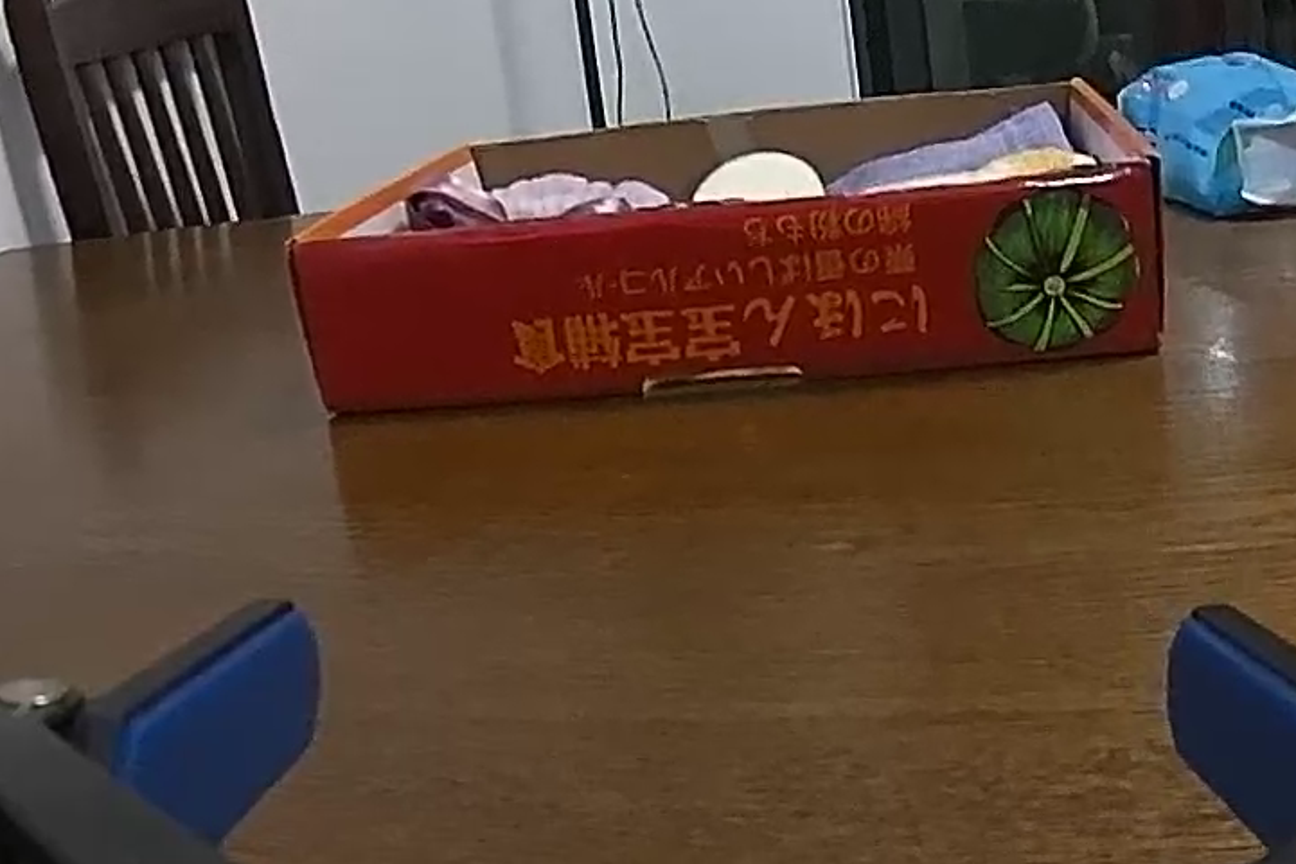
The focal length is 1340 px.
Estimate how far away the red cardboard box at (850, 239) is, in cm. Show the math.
Actual span ≈ 31.5 cm
Endpoints: (295, 285), (1156, 214)
Span in pixels = sqrt((1156 - 295)^2 + (285 - 214)^2) = 864 px
Depth = focal length * actual span / span in pixels = 1340 * 31.5 / 864 = 48.9 cm
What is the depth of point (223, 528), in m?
0.409
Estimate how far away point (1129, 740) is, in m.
0.250
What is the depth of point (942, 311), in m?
0.462
